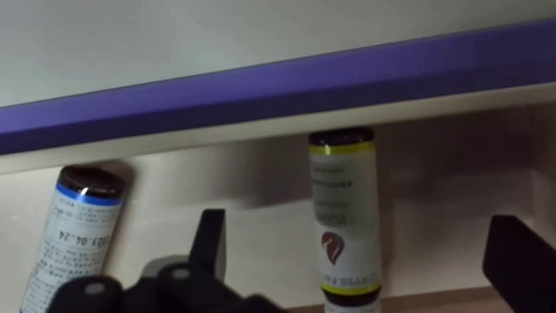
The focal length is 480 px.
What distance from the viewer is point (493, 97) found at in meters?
0.16

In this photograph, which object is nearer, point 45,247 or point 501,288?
point 501,288

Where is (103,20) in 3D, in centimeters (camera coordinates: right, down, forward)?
(-6.6, -5.2, 18.5)

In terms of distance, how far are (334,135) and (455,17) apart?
0.228 ft

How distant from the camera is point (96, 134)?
7.48 inches

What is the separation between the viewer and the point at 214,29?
187 millimetres

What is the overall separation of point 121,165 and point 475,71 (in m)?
0.14

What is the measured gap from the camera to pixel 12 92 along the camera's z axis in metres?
0.19

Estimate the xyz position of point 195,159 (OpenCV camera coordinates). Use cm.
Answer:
(-3.2, 0.1, 18.7)

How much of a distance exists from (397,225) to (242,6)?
10.5 centimetres

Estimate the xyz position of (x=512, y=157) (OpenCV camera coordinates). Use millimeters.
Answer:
(92, 0, 193)

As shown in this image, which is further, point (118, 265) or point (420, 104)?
point (118, 265)

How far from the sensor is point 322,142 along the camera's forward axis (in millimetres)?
169

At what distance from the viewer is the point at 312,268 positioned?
0.648 feet

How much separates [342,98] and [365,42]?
0.02 meters

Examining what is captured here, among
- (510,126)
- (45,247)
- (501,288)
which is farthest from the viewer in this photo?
(510,126)

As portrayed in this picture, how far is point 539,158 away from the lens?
0.19 meters

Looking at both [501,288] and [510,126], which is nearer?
[501,288]

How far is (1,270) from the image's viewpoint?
19.3 cm

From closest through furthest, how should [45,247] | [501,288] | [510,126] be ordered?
1. [501,288]
2. [45,247]
3. [510,126]

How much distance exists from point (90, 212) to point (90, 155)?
0.067 feet

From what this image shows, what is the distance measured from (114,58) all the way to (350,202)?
4.13 inches

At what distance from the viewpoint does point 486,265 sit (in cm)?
16.1
